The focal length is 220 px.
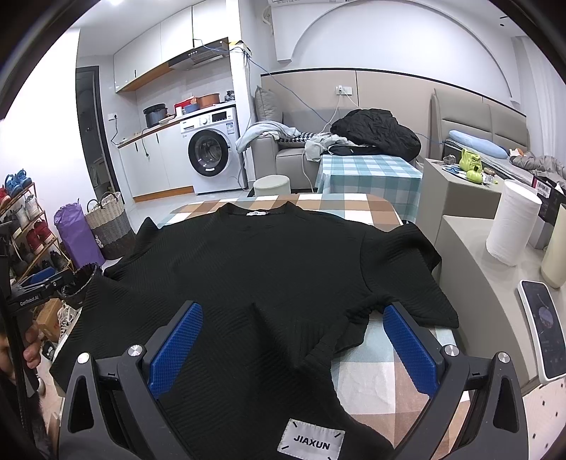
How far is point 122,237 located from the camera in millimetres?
1541

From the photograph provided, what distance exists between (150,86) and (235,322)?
392.1 centimetres

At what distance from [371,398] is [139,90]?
4.293 metres

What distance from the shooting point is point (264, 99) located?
1.996 metres

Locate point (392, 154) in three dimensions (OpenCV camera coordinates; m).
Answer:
(0.902, -0.795, 1.657)

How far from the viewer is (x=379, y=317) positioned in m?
0.289

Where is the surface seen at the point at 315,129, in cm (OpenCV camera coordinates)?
(30.1, -142.4, 240.4)

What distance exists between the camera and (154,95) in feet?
7.569

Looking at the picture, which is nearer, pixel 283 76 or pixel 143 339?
pixel 143 339

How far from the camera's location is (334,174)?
49.26 inches

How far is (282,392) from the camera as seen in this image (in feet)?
0.681

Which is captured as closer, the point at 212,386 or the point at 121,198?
the point at 212,386

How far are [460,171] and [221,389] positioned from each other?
1152 mm

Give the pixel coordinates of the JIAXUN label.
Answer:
(310, 440)

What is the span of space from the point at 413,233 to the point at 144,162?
10.830ft

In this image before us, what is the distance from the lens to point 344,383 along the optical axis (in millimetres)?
216

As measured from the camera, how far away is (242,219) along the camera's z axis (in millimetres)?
591

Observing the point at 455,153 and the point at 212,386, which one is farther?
the point at 455,153
